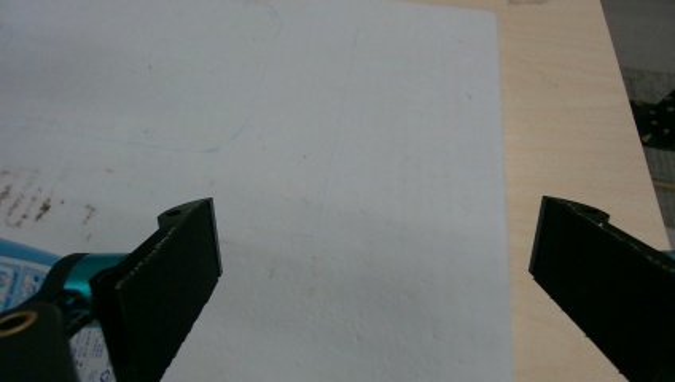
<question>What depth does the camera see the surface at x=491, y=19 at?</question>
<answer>33 centimetres</answer>
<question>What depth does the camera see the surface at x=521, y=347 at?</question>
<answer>21 centimetres</answer>
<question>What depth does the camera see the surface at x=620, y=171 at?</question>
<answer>27 centimetres</answer>
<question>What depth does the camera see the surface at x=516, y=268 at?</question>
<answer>23 centimetres</answer>
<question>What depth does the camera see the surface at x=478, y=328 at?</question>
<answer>20 centimetres</answer>
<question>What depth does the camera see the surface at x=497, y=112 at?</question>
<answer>27 centimetres</answer>
